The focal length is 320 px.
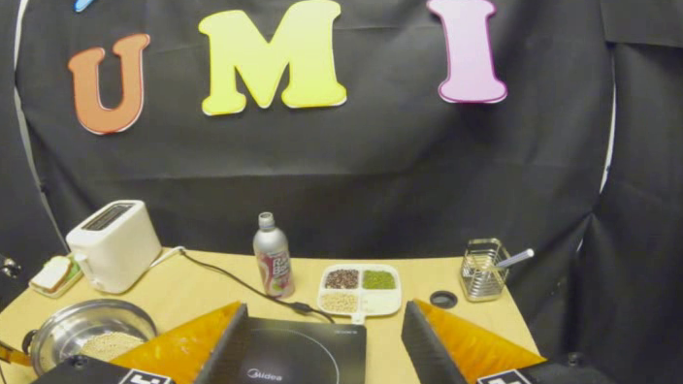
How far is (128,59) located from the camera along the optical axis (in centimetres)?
64.3

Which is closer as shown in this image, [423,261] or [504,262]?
[504,262]

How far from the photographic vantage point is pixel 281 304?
57.9 cm

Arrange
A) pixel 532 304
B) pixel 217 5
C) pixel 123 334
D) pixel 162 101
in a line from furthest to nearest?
pixel 532 304 → pixel 162 101 → pixel 217 5 → pixel 123 334

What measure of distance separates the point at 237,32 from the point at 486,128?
64.5 centimetres

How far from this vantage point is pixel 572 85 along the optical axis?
59.3 centimetres

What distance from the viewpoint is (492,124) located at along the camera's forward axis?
66.2 cm

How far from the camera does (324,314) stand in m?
0.525

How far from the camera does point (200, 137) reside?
72.3 centimetres

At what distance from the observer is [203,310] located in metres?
0.555

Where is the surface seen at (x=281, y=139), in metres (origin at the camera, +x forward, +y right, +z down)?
(0.716, -0.138, -0.140)

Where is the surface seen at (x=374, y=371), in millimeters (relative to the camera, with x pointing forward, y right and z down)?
(406, 56, 312)

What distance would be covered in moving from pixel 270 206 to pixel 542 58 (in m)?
0.815

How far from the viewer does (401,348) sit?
44.7 centimetres

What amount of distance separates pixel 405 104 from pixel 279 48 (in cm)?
32.0

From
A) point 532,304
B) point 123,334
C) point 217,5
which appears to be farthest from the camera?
point 532,304

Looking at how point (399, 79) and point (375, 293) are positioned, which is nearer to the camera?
point (375, 293)

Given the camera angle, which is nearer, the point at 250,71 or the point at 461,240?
the point at 250,71

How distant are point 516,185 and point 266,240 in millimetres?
616

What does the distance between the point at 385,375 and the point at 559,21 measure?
37.51 inches

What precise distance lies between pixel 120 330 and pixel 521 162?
972 millimetres

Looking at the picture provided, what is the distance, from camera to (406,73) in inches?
25.35

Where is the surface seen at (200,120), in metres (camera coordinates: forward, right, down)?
(0.708, -0.349, -0.202)
